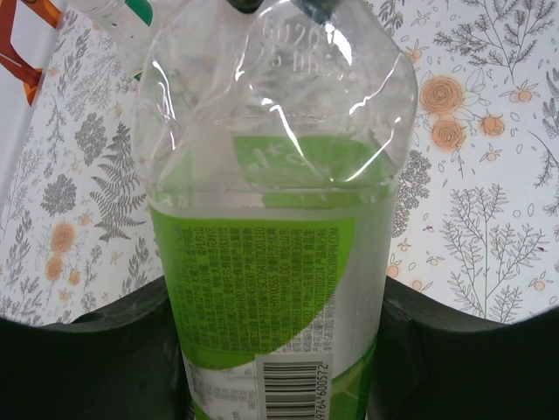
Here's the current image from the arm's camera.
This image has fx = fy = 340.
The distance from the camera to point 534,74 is 31 cm.
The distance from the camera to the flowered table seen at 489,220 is 30 cm.
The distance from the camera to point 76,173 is 46 cm.
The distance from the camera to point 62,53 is 51 cm.
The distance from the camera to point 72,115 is 49 cm.
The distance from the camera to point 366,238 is 6 cm.
